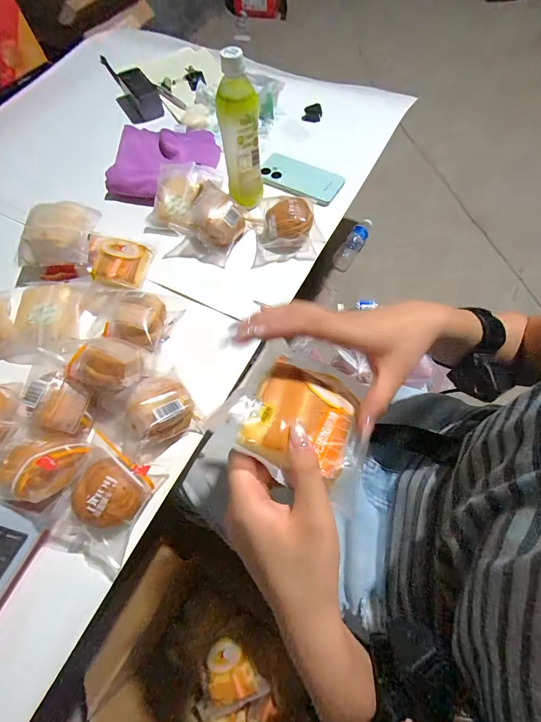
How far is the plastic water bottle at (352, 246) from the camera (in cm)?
111.0
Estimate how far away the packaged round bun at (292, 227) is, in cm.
53.1
